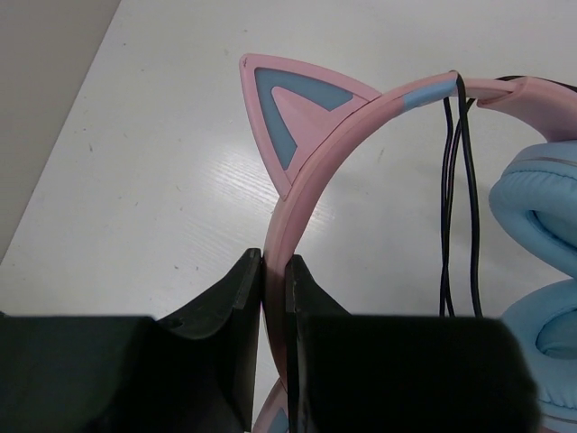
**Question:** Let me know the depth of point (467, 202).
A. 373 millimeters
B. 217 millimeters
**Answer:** A

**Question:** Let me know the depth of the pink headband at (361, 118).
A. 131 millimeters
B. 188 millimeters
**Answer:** A

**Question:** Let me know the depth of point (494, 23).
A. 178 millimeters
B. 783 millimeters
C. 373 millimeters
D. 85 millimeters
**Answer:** C

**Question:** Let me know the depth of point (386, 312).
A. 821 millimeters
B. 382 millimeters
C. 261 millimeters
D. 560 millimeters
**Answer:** B

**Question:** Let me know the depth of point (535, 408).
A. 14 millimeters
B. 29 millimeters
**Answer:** B

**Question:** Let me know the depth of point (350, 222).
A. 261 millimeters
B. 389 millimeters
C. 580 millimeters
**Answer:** B

